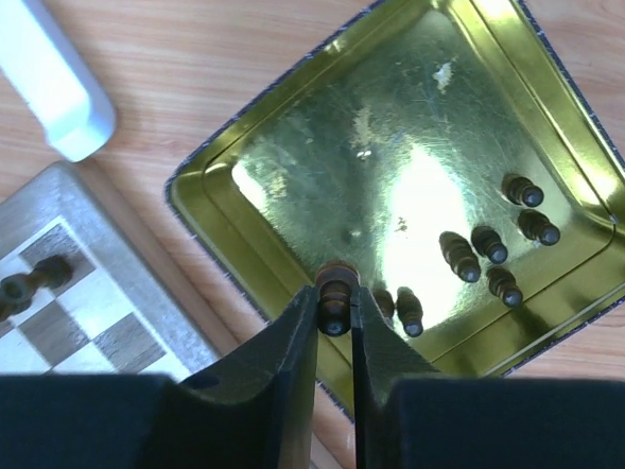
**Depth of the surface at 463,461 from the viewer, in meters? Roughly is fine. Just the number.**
0.03

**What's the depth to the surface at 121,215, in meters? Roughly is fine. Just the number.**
0.26

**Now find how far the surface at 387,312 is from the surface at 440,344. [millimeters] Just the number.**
42

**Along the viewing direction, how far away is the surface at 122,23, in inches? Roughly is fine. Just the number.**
10

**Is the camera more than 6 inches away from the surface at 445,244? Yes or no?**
yes

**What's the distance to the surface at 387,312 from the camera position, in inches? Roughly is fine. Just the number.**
10

